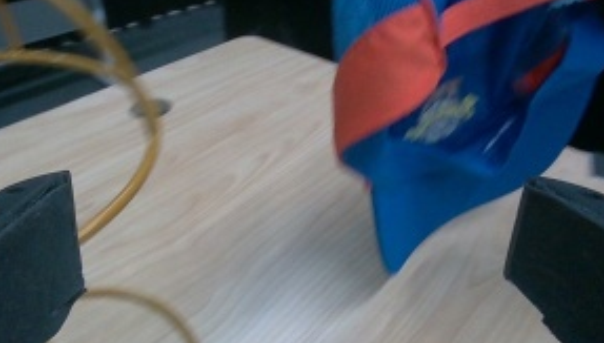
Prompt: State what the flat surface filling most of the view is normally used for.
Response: It is a tabletop, used for putting things on or working at.

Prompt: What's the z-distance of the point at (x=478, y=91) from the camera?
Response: 0.275 metres.

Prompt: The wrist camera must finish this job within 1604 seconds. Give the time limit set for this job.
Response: 1604 seconds

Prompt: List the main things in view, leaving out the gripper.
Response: There is a light wooden tabletop, a blue fabric item with orange-red trim, and a thin yellow looped cord or tube.

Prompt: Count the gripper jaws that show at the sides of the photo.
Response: Two

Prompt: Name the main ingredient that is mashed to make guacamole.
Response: Avocado

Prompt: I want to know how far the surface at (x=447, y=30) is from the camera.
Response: 0.214 metres.

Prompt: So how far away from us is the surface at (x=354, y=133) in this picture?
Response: 0.210 metres.

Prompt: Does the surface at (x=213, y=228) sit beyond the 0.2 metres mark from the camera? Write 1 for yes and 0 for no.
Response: 1

